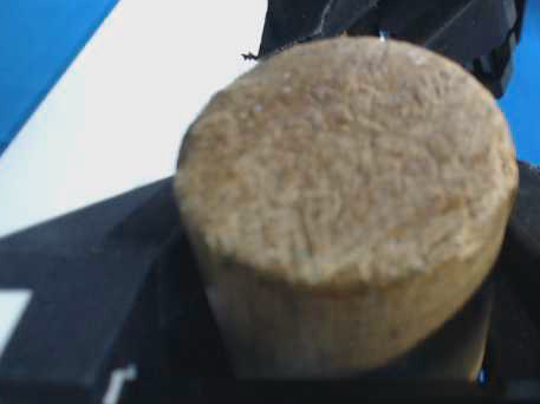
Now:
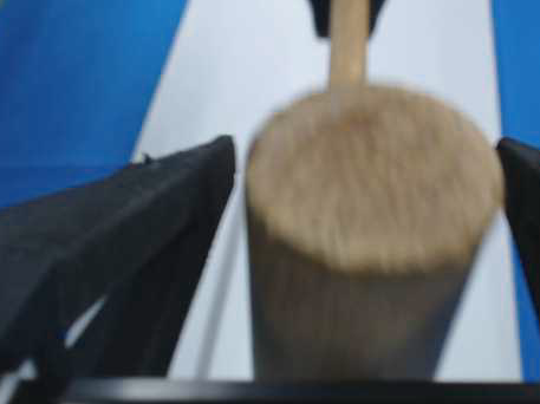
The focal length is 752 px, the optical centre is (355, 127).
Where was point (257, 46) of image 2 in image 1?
[183, 65]
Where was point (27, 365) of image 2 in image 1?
on the gripper
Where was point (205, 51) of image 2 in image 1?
[127, 51]
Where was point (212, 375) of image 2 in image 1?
hidden
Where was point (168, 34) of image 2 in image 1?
[93, 20]
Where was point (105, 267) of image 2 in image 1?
on the gripper
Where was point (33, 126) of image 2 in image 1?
out of view
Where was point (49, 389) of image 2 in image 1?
on the gripper
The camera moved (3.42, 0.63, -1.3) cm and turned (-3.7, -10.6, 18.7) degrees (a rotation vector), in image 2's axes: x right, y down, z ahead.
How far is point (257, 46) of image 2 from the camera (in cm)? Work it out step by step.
Same point in image 1: (183, 65)
Lens distortion: small
Without the rotation = (183, 65) rotated by (3.7, 10.6, -18.7) degrees = (304, 54)
Shift in x = 304 - 257 = 47 px
Pixels from centre = 304 - 355 = -51 px
Depth = (focal length * move right - pixels from centre * move ahead) / shift = (752 * 3.42 - (-51) * (-1.3)) / 47 = (2571.84 - 66.3) / 47 = 2505.54 / 47 = 53.3 cm
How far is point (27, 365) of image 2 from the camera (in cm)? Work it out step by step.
Same point in image 1: it moves with the camera, so can't triangulate
Depth by eye: about 8.8 cm
